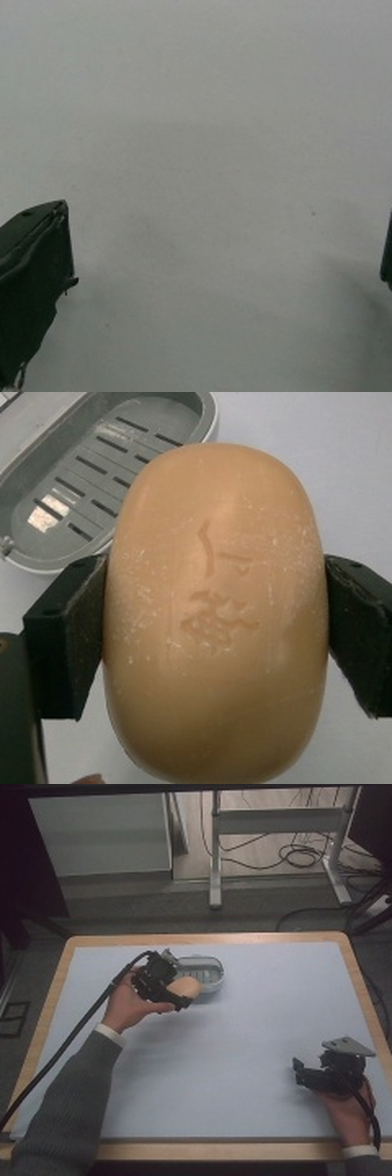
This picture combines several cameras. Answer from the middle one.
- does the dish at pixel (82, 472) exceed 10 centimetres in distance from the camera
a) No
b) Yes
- b
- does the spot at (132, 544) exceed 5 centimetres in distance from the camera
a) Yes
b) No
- a
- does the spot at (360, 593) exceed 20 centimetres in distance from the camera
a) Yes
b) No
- b
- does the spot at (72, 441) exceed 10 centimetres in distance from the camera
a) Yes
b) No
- a
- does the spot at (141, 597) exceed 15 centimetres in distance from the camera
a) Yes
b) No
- b
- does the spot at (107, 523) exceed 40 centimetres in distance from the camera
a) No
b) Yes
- a
